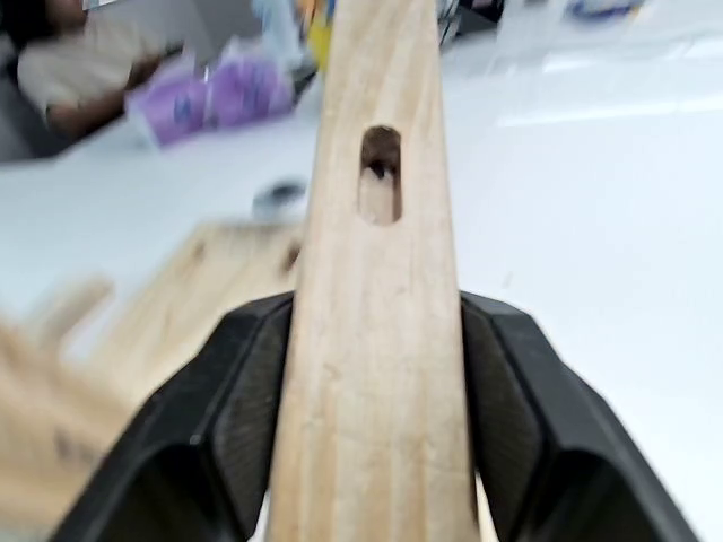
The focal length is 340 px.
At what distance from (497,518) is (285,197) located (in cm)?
34.4

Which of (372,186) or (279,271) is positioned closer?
(372,186)

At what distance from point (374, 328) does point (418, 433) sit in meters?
0.023

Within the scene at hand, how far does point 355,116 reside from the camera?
10.4 cm

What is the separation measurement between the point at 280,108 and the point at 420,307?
0.567 m

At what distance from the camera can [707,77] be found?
1.139ft

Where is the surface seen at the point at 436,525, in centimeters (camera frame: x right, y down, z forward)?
(1.3, 4.3, 6.2)

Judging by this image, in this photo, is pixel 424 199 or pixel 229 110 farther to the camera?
pixel 229 110

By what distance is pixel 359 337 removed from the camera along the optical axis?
7.6 centimetres

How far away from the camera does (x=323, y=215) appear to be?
9.1 cm

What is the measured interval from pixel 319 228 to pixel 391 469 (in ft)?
0.190

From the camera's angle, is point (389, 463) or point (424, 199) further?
point (424, 199)

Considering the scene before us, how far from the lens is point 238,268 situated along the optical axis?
0.257 m

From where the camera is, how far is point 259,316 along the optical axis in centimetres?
7.3

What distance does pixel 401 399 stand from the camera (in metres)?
0.071

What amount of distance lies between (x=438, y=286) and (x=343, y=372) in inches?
1.18

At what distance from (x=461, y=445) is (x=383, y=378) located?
2.0 cm

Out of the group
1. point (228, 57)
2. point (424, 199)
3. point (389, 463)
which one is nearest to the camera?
point (389, 463)

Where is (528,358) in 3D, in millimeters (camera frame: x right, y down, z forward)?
(29, 13, 61)

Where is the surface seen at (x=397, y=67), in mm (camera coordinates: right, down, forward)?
(10, -72, 112)

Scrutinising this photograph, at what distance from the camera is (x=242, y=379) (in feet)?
0.196

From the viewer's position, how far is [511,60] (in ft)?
1.674

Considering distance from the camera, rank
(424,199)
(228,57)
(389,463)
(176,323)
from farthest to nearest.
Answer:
(228,57)
(176,323)
(424,199)
(389,463)
